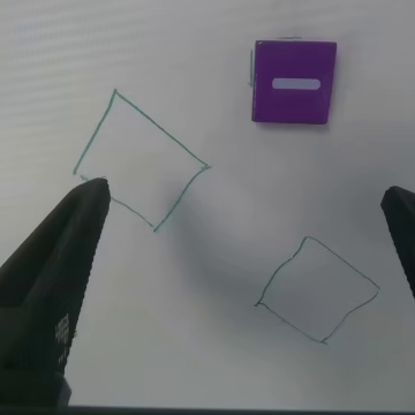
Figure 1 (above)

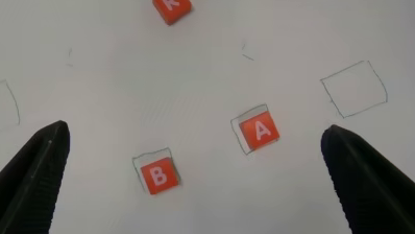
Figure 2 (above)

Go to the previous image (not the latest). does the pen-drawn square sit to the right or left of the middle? Left
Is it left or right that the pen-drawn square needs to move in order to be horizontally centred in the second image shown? Left
